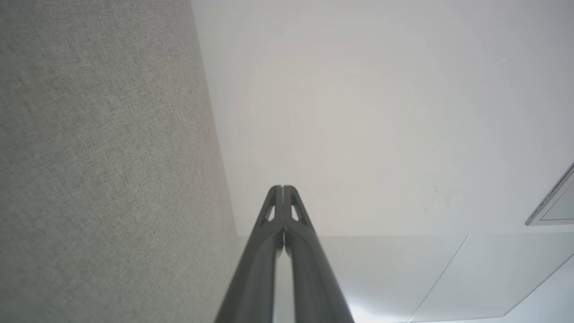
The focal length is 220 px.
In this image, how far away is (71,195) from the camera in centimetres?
13.8

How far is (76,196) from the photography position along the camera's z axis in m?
0.141

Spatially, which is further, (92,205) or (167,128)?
(167,128)

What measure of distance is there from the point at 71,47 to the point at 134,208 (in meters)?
0.129

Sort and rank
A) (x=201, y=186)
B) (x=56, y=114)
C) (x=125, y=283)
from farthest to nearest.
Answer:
(x=201, y=186) > (x=125, y=283) > (x=56, y=114)

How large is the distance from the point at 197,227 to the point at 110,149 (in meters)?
0.183

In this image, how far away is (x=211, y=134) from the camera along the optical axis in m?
0.388

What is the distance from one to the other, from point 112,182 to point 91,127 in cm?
4.5

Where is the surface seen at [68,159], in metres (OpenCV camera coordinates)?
(-0.140, 0.003, 0.136)

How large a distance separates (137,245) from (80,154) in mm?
95

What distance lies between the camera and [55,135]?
0.421 ft

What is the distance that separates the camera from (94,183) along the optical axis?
0.154 meters

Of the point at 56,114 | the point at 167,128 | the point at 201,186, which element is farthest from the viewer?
the point at 201,186

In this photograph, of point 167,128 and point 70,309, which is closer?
point 70,309

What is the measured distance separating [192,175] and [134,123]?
12.2 cm

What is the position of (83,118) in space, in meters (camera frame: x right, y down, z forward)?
(-0.140, -0.025, 0.147)

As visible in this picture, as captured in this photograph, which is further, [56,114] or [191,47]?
[191,47]

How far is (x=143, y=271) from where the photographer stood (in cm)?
20.1

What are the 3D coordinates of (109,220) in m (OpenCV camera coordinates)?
(-0.136, 0.051, 0.166)

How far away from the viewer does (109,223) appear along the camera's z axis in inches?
6.52

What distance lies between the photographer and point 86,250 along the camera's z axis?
0.482 ft

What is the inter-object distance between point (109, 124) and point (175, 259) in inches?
6.71

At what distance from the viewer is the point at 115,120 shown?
0.573 ft
